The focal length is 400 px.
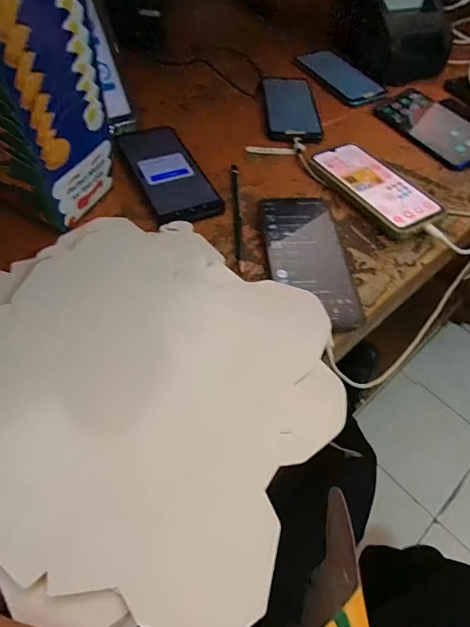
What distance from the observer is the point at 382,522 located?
1.03 metres

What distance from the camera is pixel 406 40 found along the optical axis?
23.61 inches

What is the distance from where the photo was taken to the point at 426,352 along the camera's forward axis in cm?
139.5

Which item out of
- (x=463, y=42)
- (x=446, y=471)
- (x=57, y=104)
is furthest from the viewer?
(x=446, y=471)

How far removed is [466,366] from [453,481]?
399 mm

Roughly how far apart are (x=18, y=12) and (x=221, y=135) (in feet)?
0.98

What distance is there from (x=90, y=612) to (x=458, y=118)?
26.04 inches

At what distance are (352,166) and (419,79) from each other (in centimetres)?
28.3

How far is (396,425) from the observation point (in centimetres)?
123.5

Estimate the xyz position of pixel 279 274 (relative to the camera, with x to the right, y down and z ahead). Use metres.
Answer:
(0.042, -0.036, 0.380)

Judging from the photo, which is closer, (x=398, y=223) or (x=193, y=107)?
(x=398, y=223)

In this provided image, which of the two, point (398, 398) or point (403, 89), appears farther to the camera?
point (398, 398)

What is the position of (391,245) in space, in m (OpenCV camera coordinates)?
(0.165, -0.072, 0.427)

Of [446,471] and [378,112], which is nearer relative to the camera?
[378,112]

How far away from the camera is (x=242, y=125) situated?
1.803 feet

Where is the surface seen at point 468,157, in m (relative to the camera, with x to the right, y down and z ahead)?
(0.302, -0.201, 0.520)

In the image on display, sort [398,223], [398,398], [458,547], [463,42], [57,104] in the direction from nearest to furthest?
[57,104], [398,223], [463,42], [458,547], [398,398]

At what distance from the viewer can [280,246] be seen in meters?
0.41

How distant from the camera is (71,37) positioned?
31.0 cm

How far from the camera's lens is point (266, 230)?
420 millimetres

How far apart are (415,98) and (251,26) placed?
465mm

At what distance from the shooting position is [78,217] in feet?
1.36

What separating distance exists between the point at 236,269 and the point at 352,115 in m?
0.35
